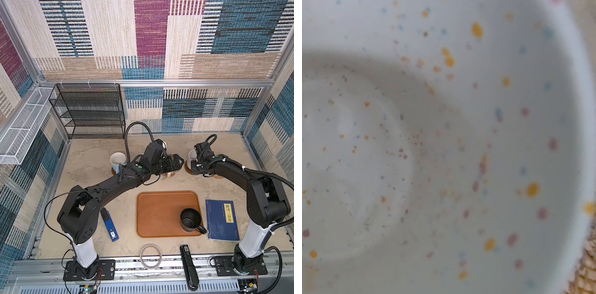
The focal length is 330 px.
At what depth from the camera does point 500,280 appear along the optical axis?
69mm

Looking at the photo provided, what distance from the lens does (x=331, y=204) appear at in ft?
0.42

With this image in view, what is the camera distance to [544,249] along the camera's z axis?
0.07 m

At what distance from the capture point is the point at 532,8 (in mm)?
70

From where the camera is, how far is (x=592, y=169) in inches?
2.67

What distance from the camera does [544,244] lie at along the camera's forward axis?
2.63 inches
